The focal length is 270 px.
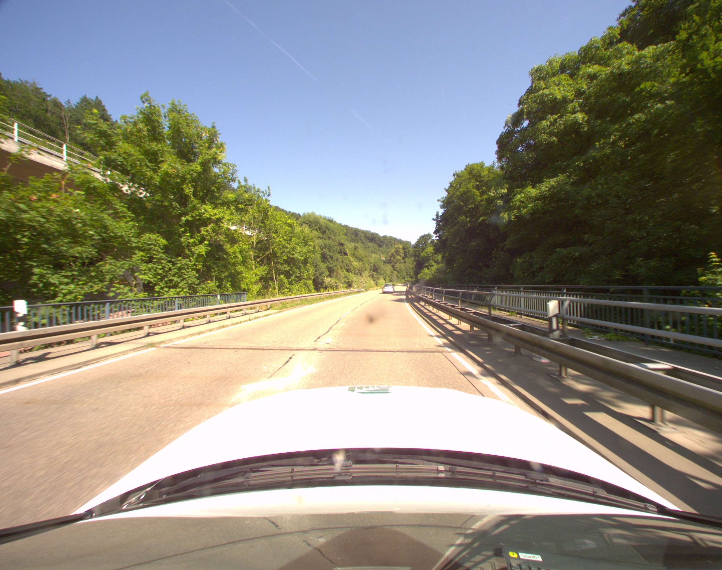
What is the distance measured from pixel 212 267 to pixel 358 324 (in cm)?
878

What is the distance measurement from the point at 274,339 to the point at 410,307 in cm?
1067

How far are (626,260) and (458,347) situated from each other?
11197 mm

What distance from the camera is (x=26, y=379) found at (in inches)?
169

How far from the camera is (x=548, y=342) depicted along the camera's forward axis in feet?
12.4

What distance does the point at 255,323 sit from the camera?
10.5 metres

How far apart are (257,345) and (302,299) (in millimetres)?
13058

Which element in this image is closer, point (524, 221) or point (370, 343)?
point (370, 343)

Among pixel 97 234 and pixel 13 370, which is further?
pixel 97 234

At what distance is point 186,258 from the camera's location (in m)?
12.7

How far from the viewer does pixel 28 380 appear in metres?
4.22

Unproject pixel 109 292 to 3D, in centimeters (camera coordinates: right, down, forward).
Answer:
(-846, 31, 891)

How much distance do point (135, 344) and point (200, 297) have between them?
6.40 metres

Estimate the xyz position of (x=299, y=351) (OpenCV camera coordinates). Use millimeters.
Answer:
(-1510, 1534, 6172)

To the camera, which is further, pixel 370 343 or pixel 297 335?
pixel 297 335

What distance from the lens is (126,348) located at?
606cm

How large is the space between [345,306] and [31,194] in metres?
14.0

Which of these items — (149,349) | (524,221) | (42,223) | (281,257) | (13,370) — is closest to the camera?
(13,370)

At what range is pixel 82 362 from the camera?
5.14 meters

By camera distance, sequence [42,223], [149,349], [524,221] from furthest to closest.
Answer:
[524,221] > [42,223] > [149,349]

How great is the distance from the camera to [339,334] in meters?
8.16

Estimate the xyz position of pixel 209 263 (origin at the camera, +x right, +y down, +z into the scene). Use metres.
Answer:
(-7.85, -1.01, 13.59)

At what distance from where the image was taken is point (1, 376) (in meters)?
4.30
